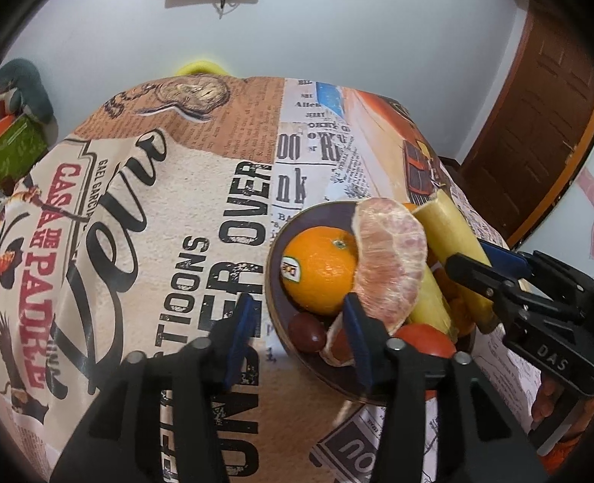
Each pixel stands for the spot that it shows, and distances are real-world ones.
I'd like to know the distance between the spot at (265, 279) and the spot at (251, 43).
1125 mm
How far back from the lens is the spot at (251, 43)?
766 mm
From where the camera stands, is the spot at (345, 427) or the spot at (467, 182) closer?
The spot at (345, 427)
Say the depth of the spot at (415, 302).
121 mm
Tell me how far into the scene the spot at (365, 256) sits, measured from the camera.
128 mm
What's the camera's distance to the spot at (265, 279)?
159 mm
